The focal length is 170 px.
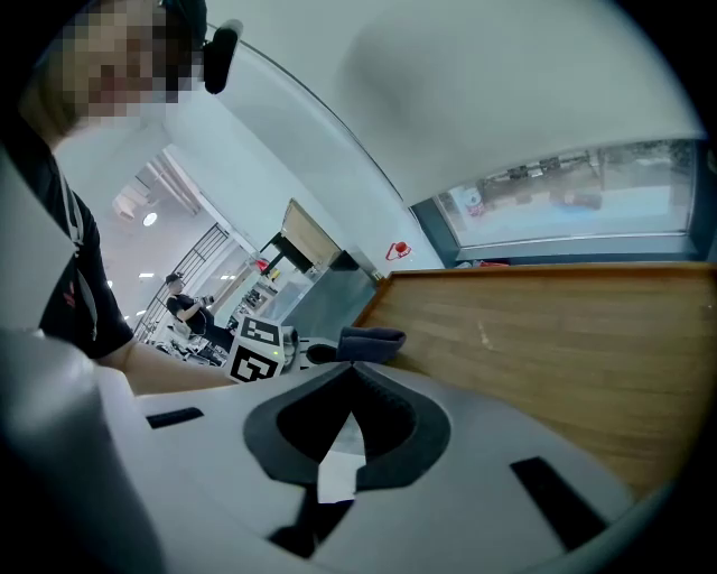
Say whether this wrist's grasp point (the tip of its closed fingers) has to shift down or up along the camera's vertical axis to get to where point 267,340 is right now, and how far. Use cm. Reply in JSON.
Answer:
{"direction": "down", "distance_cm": 2.3}

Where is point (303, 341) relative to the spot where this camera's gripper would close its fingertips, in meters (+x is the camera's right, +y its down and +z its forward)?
(-0.085, 0.050, 0.166)

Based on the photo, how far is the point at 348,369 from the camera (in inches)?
3.74

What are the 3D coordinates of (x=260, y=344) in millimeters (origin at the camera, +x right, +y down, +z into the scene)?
(-116, 77, 180)

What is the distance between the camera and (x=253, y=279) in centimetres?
168.0

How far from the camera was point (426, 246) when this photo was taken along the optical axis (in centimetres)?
58.9

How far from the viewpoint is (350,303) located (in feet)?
1.479

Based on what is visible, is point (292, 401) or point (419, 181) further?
point (419, 181)

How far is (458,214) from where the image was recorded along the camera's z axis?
667 millimetres

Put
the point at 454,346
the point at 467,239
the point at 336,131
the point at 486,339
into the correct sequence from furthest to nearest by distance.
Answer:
the point at 467,239
the point at 336,131
the point at 454,346
the point at 486,339

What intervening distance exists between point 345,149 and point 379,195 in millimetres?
171

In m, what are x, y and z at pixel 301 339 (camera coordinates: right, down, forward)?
(-0.096, 0.101, 0.277)

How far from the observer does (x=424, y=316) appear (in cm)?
29.5

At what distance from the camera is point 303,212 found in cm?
47.0

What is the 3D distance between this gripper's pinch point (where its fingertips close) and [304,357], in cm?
16.1

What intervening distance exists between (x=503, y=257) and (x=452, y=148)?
413 mm

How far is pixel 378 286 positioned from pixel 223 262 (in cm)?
722.1

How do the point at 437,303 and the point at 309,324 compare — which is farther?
the point at 309,324

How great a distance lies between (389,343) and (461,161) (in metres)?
0.405

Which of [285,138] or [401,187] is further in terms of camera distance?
[401,187]

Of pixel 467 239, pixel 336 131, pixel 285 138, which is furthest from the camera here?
pixel 467 239

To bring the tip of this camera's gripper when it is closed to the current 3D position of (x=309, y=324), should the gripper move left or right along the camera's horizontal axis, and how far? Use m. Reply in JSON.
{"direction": "left", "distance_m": 0.109}

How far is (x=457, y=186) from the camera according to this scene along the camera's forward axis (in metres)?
0.344

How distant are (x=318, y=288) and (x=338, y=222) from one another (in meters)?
0.180

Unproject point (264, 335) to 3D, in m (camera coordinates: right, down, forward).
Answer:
(-0.121, 0.072, 0.201)

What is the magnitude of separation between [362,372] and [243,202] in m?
1.134

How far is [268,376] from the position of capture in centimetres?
17.7
